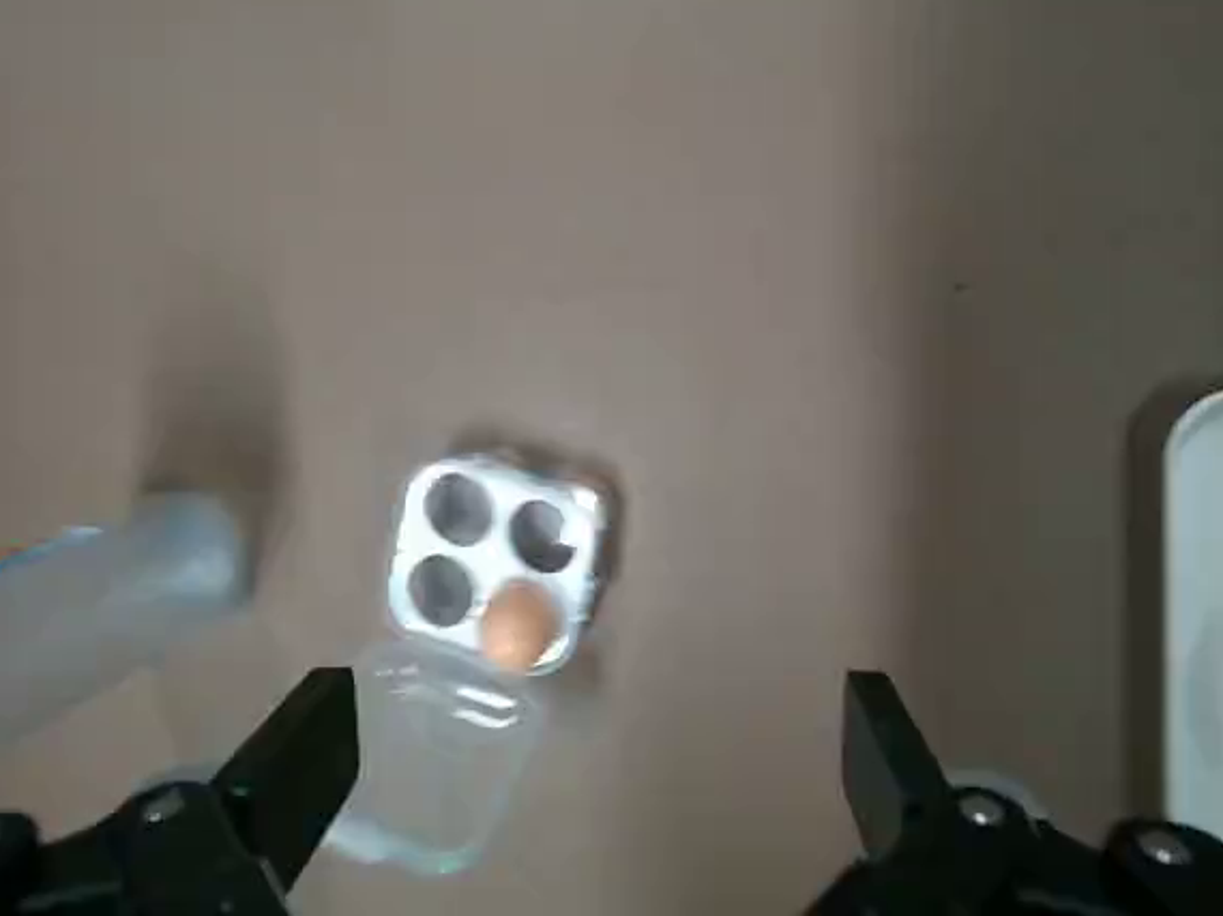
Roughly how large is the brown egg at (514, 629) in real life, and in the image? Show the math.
Real size ≈ 4.4 cm
Endpoints: (492, 660), (546, 588)
Size in the image = sqrt((546 - 492)^2 + (660 - 588)^2) = 90 px
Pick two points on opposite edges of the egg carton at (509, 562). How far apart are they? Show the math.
Real size ≈ 11.3 cm
Endpoints: (398, 528), (597, 589)
Size in the image = sqrt((597 - 398)^2 + (589 - 528)^2) = 208 px
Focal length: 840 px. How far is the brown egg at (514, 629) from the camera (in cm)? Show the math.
Depth = focal length * real size / size in the image = 840 * 4.4 / 90 = 41.1 cm
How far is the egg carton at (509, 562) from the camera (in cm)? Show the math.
Depth = focal length * real size / size in the image = 840 * 11.3 / 208 = 45.6 cm
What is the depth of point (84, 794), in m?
0.543
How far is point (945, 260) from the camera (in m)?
0.405
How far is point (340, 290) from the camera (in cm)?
46.4
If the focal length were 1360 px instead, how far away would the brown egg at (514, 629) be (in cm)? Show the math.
Depth = focal length * real size / size in the image = 1360 * 4.4 / 90 = 66.5 cm
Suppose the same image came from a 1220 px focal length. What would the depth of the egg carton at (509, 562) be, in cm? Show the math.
Depth = focal length * real size / size in the image = 1220 * 11.3 / 208 = 66.3 cm
